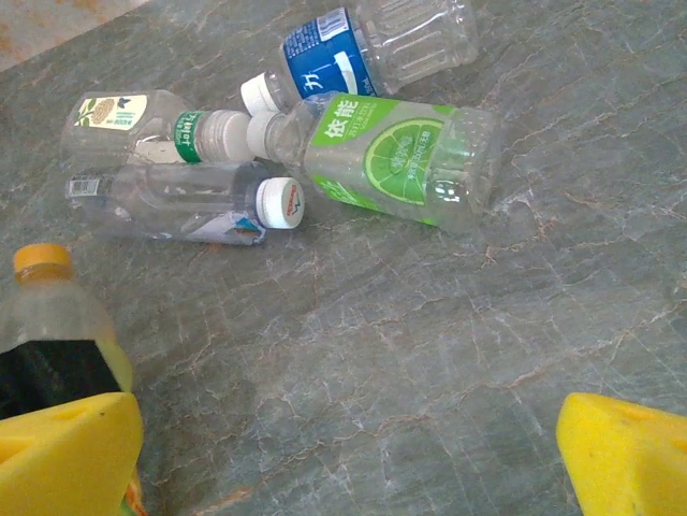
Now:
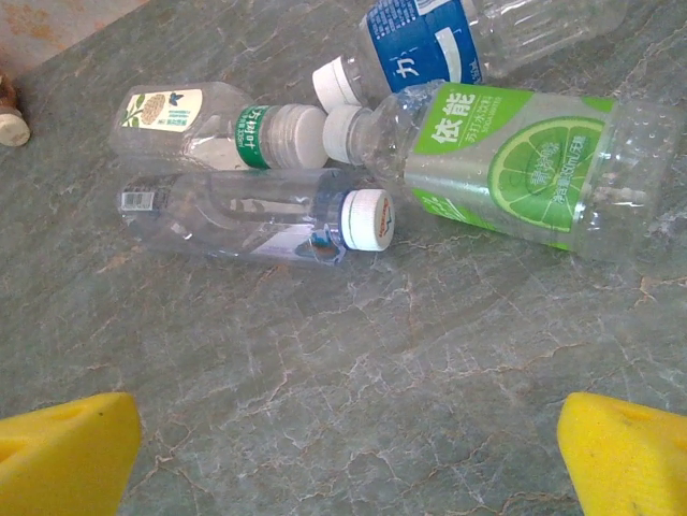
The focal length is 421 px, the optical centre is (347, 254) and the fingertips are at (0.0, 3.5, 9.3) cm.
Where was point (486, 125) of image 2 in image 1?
[364, 124]
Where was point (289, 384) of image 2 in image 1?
[212, 346]
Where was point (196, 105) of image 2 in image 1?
[141, 108]
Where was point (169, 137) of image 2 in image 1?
[115, 134]
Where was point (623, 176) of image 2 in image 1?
[453, 160]
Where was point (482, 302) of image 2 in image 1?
[371, 270]
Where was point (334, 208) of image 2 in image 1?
[250, 192]
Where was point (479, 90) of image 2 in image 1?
[362, 99]
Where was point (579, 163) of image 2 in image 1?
[424, 151]
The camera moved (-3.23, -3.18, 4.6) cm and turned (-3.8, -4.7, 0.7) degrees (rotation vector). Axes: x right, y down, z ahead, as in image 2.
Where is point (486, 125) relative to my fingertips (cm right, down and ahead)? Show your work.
Same point in image 1: (364, 124)
Lens distortion: small
With the camera's turn undone = (364, 124) rotated by (3.8, 4.7, -0.7) degrees = (398, 91)
Disparity in x = 398 − 486 = -88 px
Pixels from centre = 398 − 347 = 51 px
Depth = (focal length × move right − pixels from centre × move ahead) ÷ disparity = (421 × (-3.23) − 51 × 4.6) ÷ (-88) = (-1359.83 − 234.6) ÷ (-88) = -1594.43 ÷ (-88) = 18.1 cm
Right of the camera = (x − centre x) × depth ÷ focal length = (486 − 347) × 18.1 ÷ 421 = 6.0 cm
Down from the camera = (y − centre y) × depth ÷ focal length = (125 − 254) × 18.1 ÷ 421 = -5.5 cm
From the fingertips = (right, down, depth) − fingertips = (6.0, -5.5, 18.1) − (0.0, 3.5, 9.3) = (6.0, -9.0, 8.8) cm
Is that point where the fingertips would close? no
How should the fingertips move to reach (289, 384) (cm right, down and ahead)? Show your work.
Same point in image 1: (212, 346)
Lens distortion: small
With the camera's turn undone = (212, 346) rotated by (3.8, 4.7, -0.7) degrees = (251, 317)
Disparity in y = 317 − 384 = -67 px
Pixels from centre = 317 − 254 = 63 px
Depth = (focal length × move down − pixels from centre × move ahead) ÷ disparity = (421 × (-3.18) − 63 × 4.6) ÷ (-67) = (-1338.78 − 289.8) ÷ (-67) = -1628.58 ÷ (-67) = 24.3 cm
Right of the camera = (x − centre x) × depth ÷ focal length = (289 − 347) × 24.3 ÷ 421 = -3.3 cm
Down from the camera = (y − centre y) × depth ÷ focal length = (384 − 254) × 24.3 ÷ 421 = 7.5 cm
From the fingertips = (right, down, depth) − fingertips = (-3.3, 7.5, 24.3) − (0.0, 3.5, 9.3) = (-3.3, 4.0, 15.0) cm
Is that point where the fingertips would close? no
